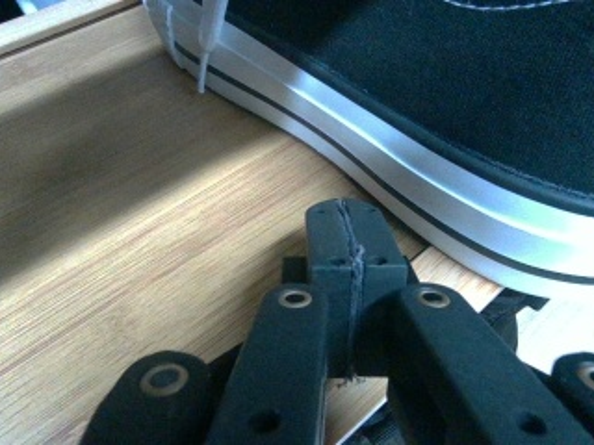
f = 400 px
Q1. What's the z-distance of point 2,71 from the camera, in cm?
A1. 17 cm

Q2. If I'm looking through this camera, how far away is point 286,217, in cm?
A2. 12 cm

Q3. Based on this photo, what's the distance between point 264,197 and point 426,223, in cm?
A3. 5 cm

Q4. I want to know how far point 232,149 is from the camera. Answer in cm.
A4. 14 cm

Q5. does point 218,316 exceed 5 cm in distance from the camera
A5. yes

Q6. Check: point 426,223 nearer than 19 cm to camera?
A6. yes

